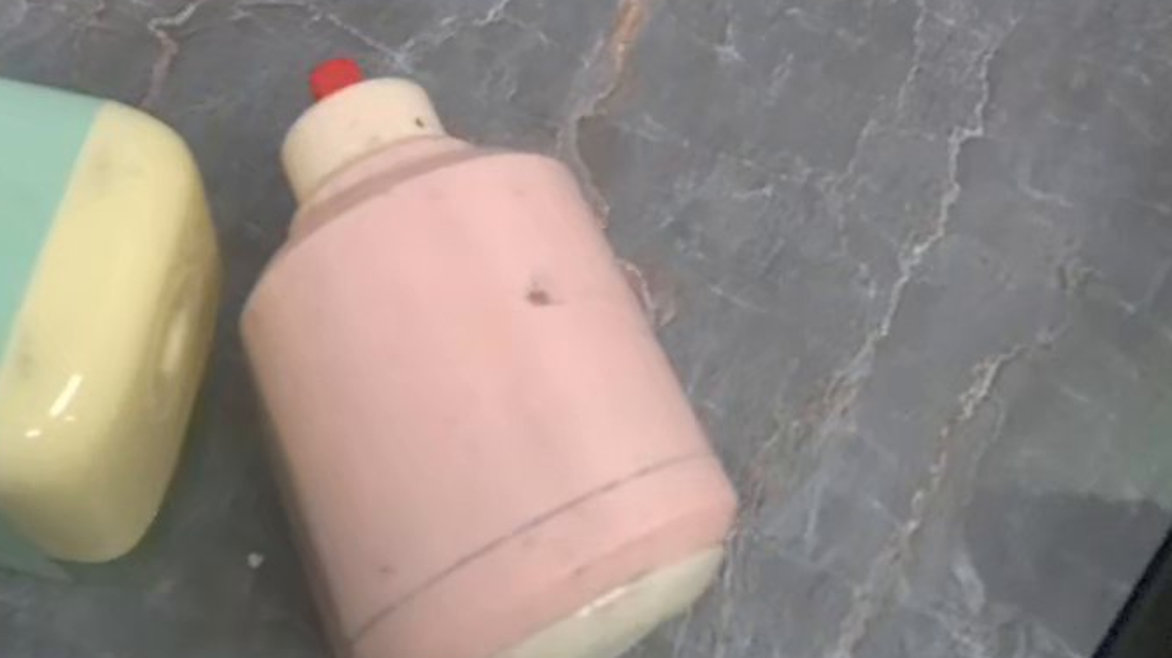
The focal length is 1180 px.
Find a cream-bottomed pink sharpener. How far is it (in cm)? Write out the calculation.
Position in the image: (478, 407)
Edges: (273, 457), (634, 284)
Size in the image = sqrt((634 - 273)^2 + (457 - 284)^2) = 400 px
Real size ≈ 5.4 cm
Distance from the camera = focal length * real size / size in the image = 1180 * 5.4 / 400 = 15.9 cm
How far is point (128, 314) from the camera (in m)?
0.156
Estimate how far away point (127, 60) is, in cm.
25.9
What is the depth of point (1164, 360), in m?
0.267
